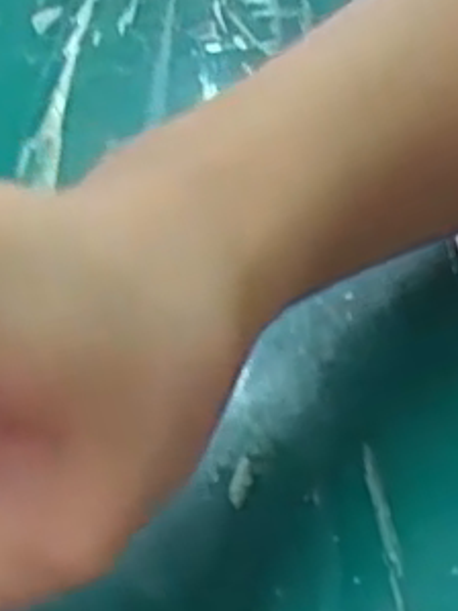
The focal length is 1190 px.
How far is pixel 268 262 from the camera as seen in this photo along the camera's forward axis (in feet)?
0.735

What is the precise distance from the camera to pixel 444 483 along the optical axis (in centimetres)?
27.6

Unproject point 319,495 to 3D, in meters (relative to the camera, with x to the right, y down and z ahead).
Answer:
(0.021, 0.045, 0.277)

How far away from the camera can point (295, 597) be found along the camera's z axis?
9.88 inches

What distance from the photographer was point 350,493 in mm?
276

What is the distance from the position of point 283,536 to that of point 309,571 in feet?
0.042

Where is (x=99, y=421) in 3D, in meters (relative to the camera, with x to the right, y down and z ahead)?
(-0.021, 0.019, 0.188)

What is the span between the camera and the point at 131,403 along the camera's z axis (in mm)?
192

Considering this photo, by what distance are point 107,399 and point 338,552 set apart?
3.68 inches

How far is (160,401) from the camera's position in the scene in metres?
0.196

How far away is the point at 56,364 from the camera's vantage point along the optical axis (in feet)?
0.602

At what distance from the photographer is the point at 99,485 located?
7.40 inches

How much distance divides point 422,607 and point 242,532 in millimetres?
46

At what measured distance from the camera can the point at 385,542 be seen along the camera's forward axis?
262mm

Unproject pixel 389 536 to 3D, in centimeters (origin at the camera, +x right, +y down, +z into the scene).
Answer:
(3.6, 5.2, 26.3)
